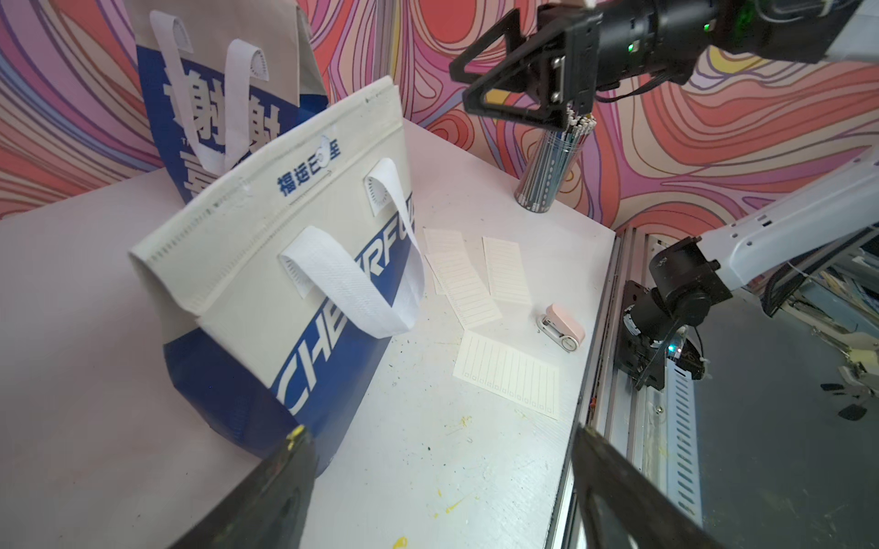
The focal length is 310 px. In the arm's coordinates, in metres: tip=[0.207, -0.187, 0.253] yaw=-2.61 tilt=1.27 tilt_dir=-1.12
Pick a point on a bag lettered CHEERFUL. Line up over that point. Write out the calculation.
Bag lettered CHEERFUL: at (284, 284)
Where the gripper would land: (377, 544)
Gap right in the image ≈ -0.077 m
Gap up in the image ≈ 0.079 m
Image right, in the arm's axes = (cos(yaw), sin(yaw)) = (cos(-2.61), sin(-2.61)) = (-0.862, -0.507)
Image up, in the arm's axes = (-sin(yaw), cos(yaw)) = (0.507, -0.862)
Move = gap right · image right + gap up · image up = -0.077 · (-0.862, -0.507) + 0.079 · (0.507, -0.862) = (0.106, -0.029) m
Goal = tip + move = (0.207, -0.187) + (0.106, -0.029) = (0.313, -0.216) m
Distance to move = √(0.106² + (-0.029)²) = 0.110 m
Lined up to begin with (within 0.02 m)? 0.110 ≥ 0.02, so no
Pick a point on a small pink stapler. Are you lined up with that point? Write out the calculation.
Small pink stapler: at (564, 328)
Where the gripper would land: (377, 544)
Gap right in the image ≈ 0.231 m
Gap up in the image ≈ 0.223 m
Image right, in the arm's axes = (cos(yaw), sin(yaw)) = (cos(-2.61), sin(-2.61)) = (-0.862, -0.507)
Image up, in the arm's axes = (-sin(yaw), cos(yaw)) = (0.507, -0.862)
Move = gap right · image right + gap up · image up = 0.231 · (-0.862, -0.507) + 0.223 · (0.507, -0.862) = (-0.086, -0.309) m
Goal = tip + move = (0.207, -0.187) + (-0.086, -0.309) = (0.121, -0.496) m
Distance to move = √((-0.086)² + (-0.309)²) = 0.321 m
Lined up (within 0.02 m)? 0.321 ≥ 0.02, so no
